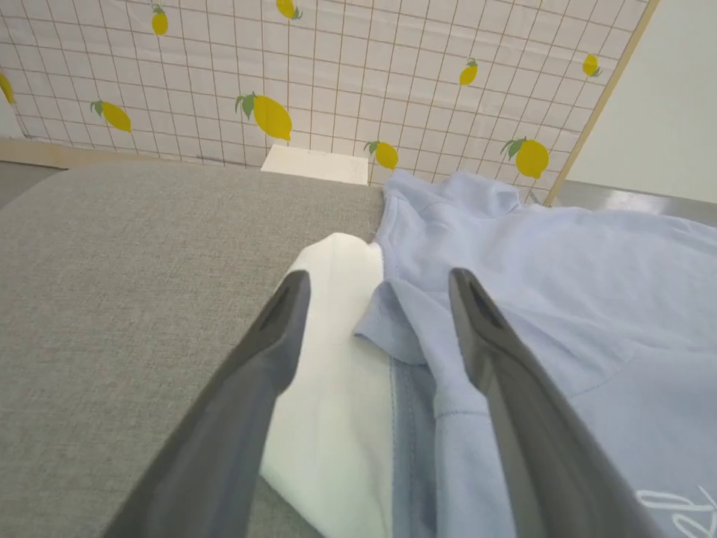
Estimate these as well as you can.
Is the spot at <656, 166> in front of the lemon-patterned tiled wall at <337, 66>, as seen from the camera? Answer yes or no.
No.
